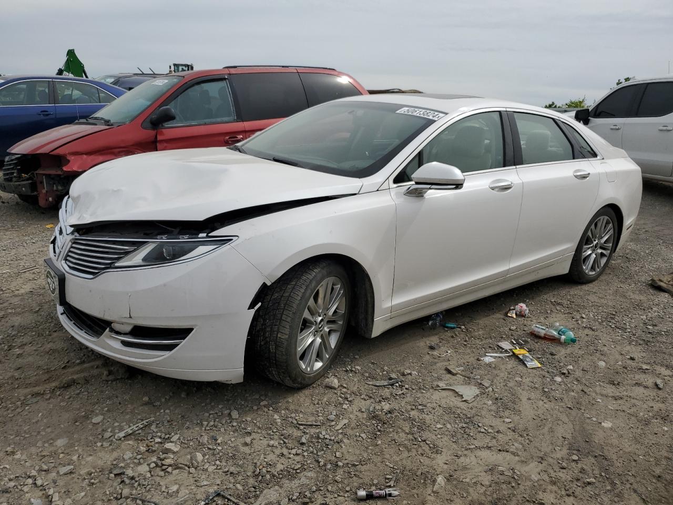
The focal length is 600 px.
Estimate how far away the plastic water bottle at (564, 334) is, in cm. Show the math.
Edges: (555, 322), (572, 343)
Actual size ~ 19.0 cm
Size in the image = sqrt((572 - 555)**2 + (343 - 322)**2) = 27 px
Depth = focal length * actual size / size in the image = 600 * 19.0 / 27 = 422.2 cm
